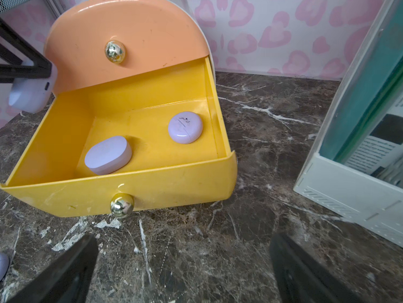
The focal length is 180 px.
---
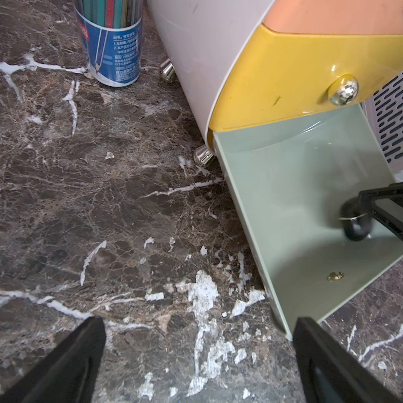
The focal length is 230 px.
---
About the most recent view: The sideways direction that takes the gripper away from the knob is left.
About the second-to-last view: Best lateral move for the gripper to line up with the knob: left.
